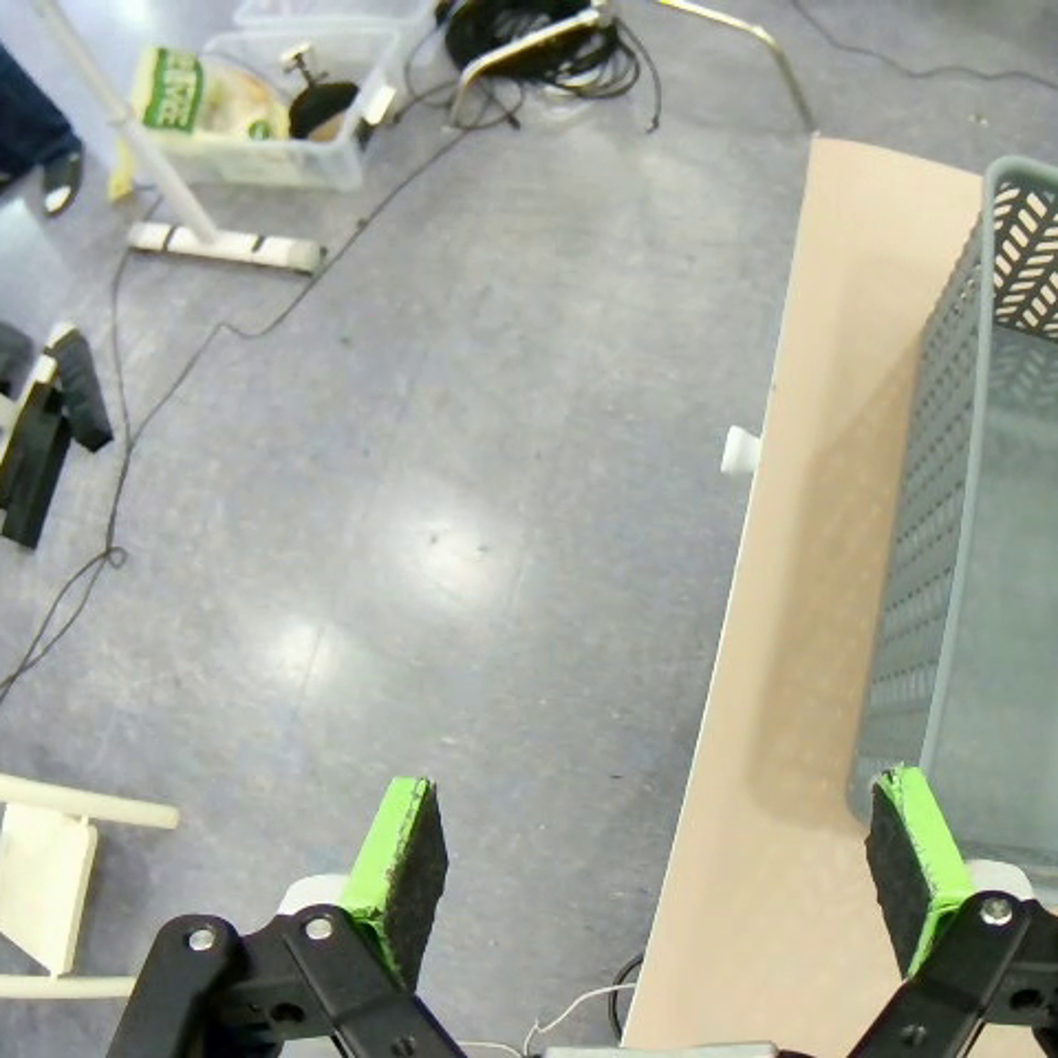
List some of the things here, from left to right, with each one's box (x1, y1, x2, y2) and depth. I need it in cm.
1. white metal stand: [33, 0, 326, 273], 138.3 cm
2. clear plastic bin: [161, 22, 408, 192], 146.9 cm
3. black cable: [443, 0, 663, 132], 153.7 cm

